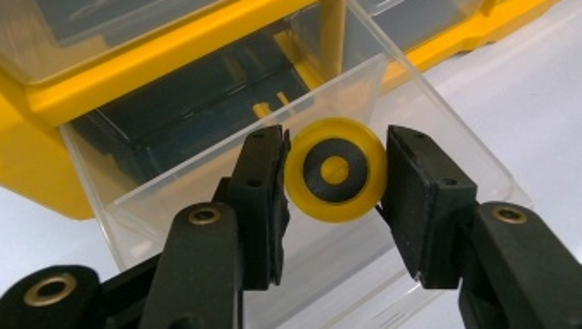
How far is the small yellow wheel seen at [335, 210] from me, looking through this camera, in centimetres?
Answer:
approximately 9.3 centimetres
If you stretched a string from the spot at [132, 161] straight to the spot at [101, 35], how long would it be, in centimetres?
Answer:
approximately 9.7 centimetres
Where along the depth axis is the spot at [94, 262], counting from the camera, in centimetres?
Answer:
approximately 21.8 centimetres
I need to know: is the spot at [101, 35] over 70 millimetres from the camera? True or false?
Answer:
true
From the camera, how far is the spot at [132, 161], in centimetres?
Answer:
approximately 20.2 centimetres
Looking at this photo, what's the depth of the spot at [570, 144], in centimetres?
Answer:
approximately 22.7 centimetres
